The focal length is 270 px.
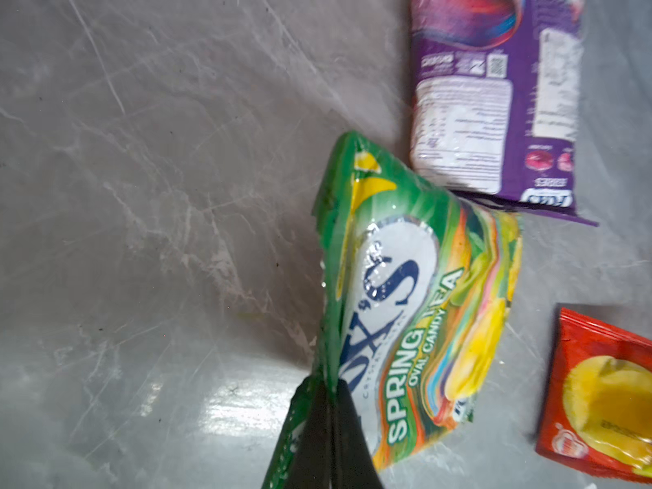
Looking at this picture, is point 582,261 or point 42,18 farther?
point 582,261

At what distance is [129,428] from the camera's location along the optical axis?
14.5 cm

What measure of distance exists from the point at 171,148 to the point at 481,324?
0.183m

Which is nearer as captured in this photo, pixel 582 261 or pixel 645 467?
pixel 645 467

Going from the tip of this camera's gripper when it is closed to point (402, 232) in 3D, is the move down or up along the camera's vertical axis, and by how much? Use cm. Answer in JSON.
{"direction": "up", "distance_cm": 5.3}

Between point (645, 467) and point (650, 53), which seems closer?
point (645, 467)

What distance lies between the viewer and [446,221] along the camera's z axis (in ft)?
0.344

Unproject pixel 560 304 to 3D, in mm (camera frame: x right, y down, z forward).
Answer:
(180, 43, 206)

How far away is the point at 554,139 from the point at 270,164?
0.588 ft

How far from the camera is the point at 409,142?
181mm

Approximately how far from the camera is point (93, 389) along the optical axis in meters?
0.142

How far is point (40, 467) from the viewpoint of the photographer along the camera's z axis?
13.7cm

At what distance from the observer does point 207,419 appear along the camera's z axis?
153 millimetres

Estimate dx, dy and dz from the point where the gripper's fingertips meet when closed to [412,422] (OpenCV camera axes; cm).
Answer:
(3.6, 2.2, 2.4)

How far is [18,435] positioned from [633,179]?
0.438m

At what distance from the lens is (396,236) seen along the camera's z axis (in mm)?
93

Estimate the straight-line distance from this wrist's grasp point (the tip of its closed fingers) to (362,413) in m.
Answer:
0.014

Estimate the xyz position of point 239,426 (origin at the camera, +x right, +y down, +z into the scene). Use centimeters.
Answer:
(-4.8, 9.5, 15.6)

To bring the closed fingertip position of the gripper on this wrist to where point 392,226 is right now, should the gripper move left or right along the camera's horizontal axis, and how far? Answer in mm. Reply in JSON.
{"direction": "right", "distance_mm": 21}

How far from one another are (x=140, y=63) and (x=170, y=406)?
0.566 feet

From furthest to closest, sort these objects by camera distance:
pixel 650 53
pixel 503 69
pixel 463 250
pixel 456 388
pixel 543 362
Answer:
pixel 650 53 → pixel 543 362 → pixel 503 69 → pixel 456 388 → pixel 463 250

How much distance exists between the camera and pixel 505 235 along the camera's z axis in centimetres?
13.6

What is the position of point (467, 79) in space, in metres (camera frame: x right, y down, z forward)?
(0.083, -0.091, 0.157)

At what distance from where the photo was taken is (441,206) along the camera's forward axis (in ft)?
0.342

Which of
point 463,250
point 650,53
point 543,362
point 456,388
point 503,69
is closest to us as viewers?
point 463,250

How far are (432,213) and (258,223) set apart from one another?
9.9 cm

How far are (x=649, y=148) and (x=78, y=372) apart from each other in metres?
0.437
